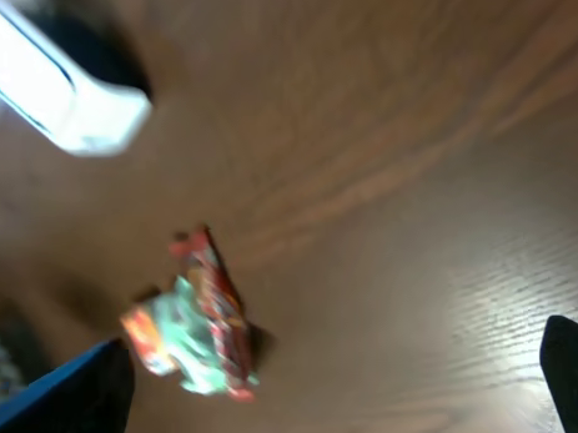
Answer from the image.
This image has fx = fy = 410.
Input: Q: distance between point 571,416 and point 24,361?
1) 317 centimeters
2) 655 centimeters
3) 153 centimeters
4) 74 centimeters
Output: 4)
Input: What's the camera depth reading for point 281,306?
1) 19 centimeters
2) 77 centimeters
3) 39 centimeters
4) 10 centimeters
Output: 3)
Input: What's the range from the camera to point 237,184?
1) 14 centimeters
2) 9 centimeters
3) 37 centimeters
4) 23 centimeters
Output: 3)
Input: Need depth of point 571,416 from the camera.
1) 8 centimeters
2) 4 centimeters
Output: 1)
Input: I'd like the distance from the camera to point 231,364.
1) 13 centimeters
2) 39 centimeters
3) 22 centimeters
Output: 2)
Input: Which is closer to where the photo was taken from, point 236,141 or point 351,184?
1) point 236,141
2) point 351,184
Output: 2)
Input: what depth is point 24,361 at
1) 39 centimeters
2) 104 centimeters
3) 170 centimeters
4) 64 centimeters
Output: 4)
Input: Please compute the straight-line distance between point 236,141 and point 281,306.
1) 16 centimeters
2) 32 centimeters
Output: 1)
